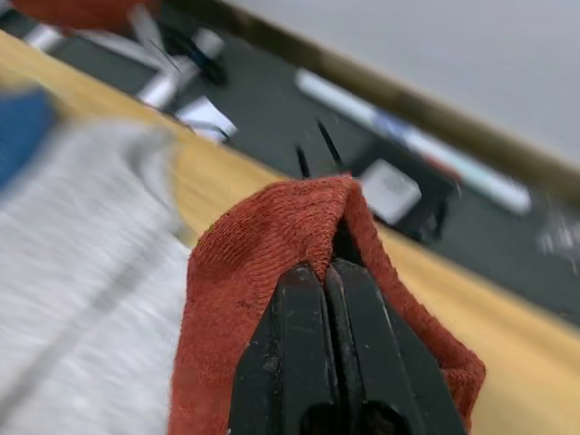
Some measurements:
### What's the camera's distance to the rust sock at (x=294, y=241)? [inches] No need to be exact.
4 in

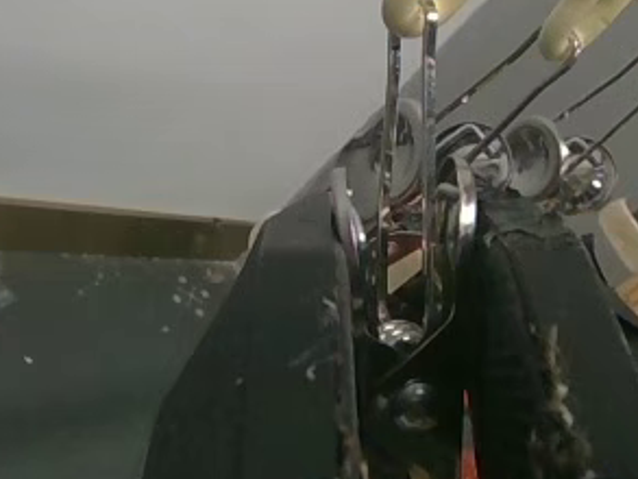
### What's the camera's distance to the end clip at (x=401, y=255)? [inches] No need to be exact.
4 in

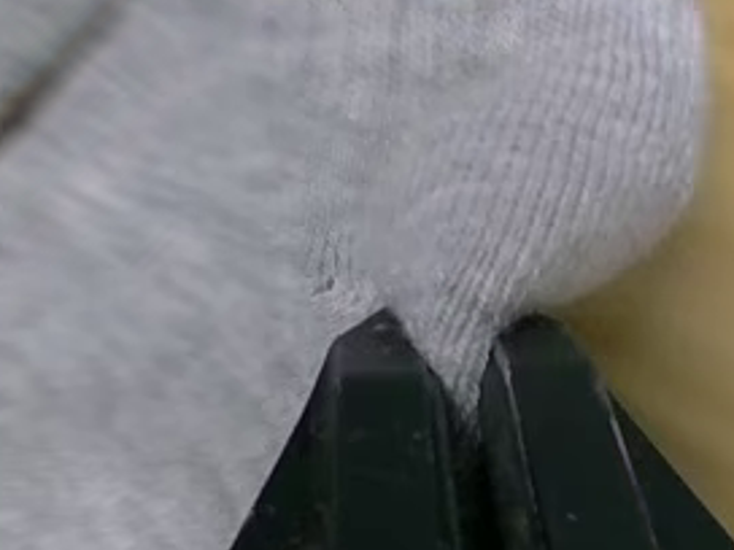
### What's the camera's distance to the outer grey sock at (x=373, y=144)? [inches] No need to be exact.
5 in

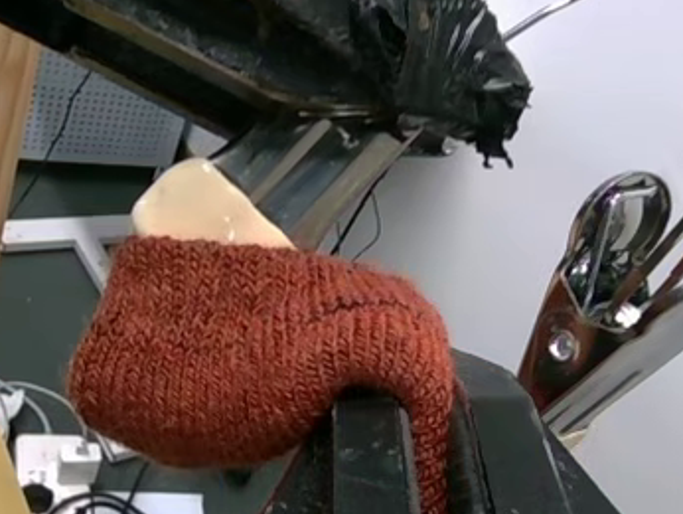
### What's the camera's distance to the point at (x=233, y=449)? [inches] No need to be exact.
3 in

